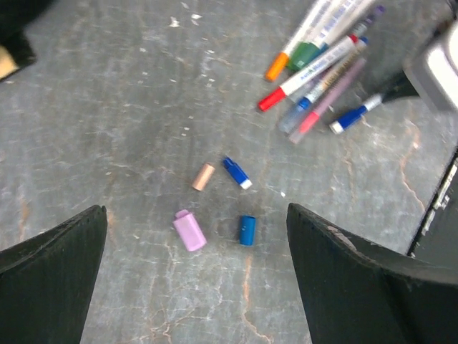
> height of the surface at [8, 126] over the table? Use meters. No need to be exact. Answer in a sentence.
It's 0.00 meters up.
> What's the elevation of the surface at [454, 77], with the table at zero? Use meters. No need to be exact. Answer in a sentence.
It's 0.18 meters up.
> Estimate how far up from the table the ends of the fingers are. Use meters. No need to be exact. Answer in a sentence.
I'd estimate 0.20 meters.
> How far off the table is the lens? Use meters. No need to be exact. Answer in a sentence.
It's 0.35 meters up.
